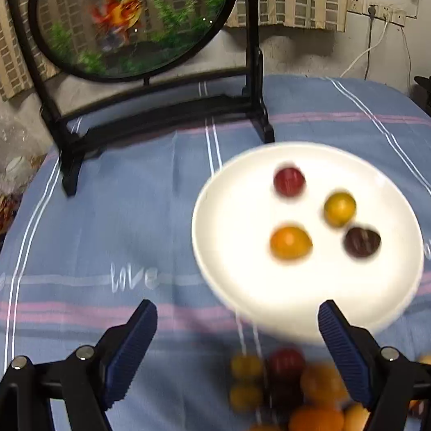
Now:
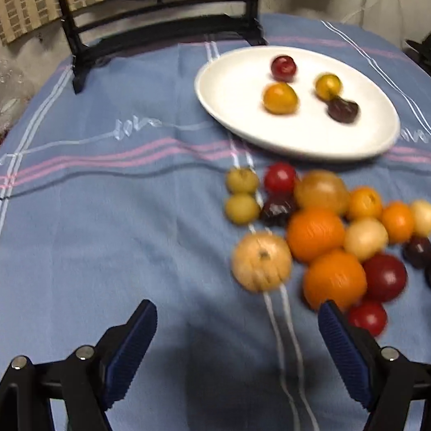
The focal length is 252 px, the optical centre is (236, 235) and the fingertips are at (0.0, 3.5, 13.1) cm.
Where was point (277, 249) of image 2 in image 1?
out of view
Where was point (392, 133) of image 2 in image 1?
[417, 270]
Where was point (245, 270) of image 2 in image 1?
out of view
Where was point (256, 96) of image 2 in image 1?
[264, 233]
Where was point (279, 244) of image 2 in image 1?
out of view
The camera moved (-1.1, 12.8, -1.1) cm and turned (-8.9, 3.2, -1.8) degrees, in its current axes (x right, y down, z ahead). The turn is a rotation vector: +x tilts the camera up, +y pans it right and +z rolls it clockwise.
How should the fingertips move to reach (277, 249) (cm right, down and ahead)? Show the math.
In image 1: out of view, so can't triangulate
Depth ~ 17.7 cm
Right of the camera = (x - centre x) * depth / focal length = (277 - 236) * 17.7 / 252 = 2.9 cm
Down from the camera = (y - centre y) * depth / focal length = (249 - 235) * 17.7 / 252 = 1.0 cm
Offset = (right, down, depth) - fingertips = (2.9, 1.0, 17.7) - (0.0, 3.5, 13.1) = (2.9, -2.5, 4.6) cm
Between the fingers? no
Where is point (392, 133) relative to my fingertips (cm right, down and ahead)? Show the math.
In image 1: (417, 270)
Lens distortion: too large to triangulate
Depth ~ 23.4 cm
Right of the camera ~ 18.1 cm
Down from the camera ~ -11.8 cm
Offset = (right, down, depth) - fingertips = (18.1, -11.8, 23.4) - (0.0, 3.5, 13.1) = (18.1, -15.3, 10.3) cm
Between the fingers? no
